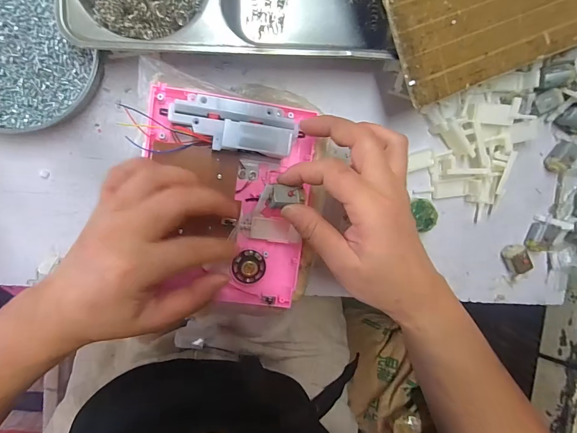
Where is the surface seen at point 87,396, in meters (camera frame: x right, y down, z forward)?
(-0.225, 0.201, 0.358)

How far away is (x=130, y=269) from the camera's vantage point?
0.190 metres

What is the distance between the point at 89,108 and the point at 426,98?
0.278 meters

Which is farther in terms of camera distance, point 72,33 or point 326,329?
point 326,329

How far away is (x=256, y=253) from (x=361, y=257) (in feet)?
0.298

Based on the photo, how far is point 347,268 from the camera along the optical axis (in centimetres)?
23.2

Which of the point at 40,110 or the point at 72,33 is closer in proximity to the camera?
the point at 72,33

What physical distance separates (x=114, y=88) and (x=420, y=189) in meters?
0.295

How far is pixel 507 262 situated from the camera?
359 mm

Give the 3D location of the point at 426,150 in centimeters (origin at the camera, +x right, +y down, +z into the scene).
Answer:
(13.0, -6.3, 33.3)

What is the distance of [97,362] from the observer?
38.9 cm

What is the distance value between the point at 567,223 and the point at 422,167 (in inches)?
6.22

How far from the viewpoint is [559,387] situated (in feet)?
1.300

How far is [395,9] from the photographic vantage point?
0.258 metres

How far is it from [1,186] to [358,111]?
0.322m

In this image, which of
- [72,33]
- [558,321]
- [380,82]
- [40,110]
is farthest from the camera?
[558,321]

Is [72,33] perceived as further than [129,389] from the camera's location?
No

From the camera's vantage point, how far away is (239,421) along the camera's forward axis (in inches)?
14.55

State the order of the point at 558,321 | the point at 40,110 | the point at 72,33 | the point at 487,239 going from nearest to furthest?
1. the point at 72,33
2. the point at 40,110
3. the point at 487,239
4. the point at 558,321

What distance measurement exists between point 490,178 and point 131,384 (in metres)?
0.441

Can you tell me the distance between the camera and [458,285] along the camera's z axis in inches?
14.06

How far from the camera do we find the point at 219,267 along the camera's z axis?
28.1 centimetres

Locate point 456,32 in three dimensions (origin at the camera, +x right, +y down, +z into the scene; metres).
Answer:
(0.131, -0.145, 0.277)
